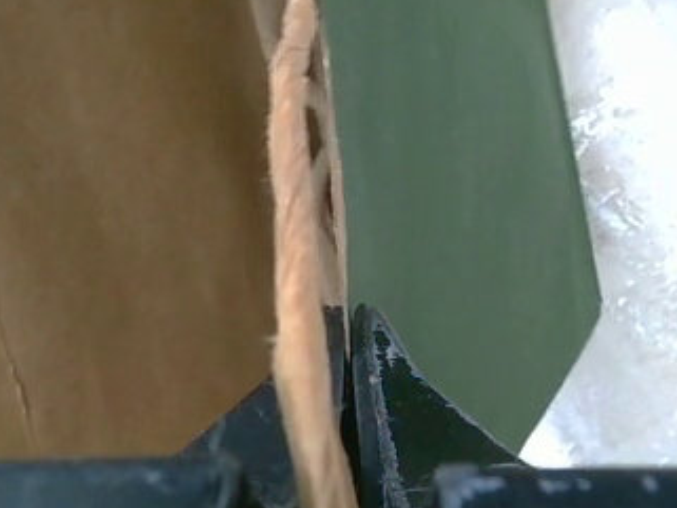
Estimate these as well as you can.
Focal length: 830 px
Query: The surface at <72, 414> — depth? Measure in millimeters.
Result: 243
Query: Does the surface at <161, 283> appear deeper in the image than the surface at <323, 443>?
Result: Yep
Query: So how far away from us is the surface at <171, 420> in this picture? Measure in millimeters.
Result: 273
